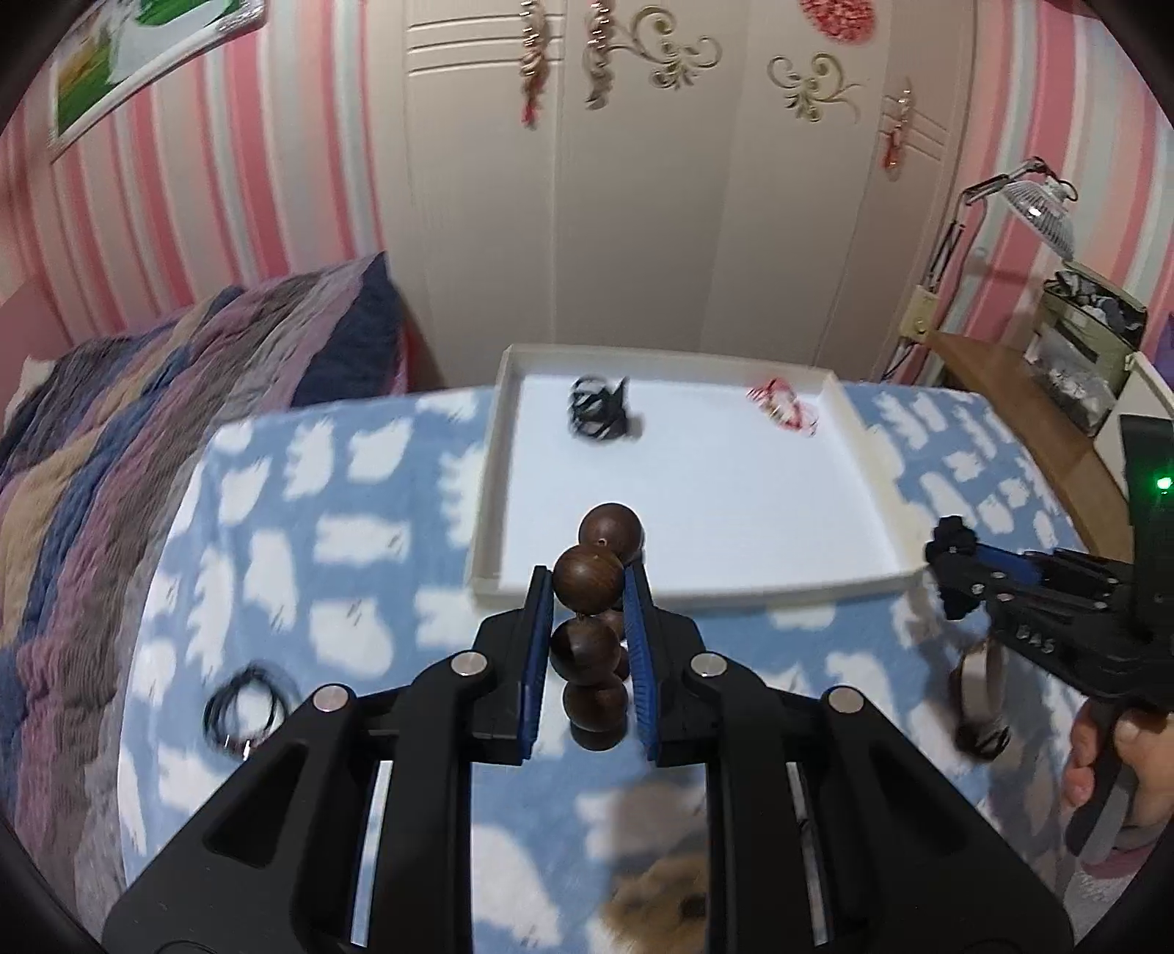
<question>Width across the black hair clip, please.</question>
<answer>Roughly 5 cm.</answer>
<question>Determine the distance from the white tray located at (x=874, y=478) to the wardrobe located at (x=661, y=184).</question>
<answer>Somewhere around 85 cm.</answer>
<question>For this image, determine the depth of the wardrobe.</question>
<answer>The wardrobe sits about 88 cm away.</answer>
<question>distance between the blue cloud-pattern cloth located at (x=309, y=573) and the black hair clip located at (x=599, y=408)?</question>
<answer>Estimated: 26 cm.</answer>
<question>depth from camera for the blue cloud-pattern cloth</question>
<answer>The depth is 27 cm.</answer>
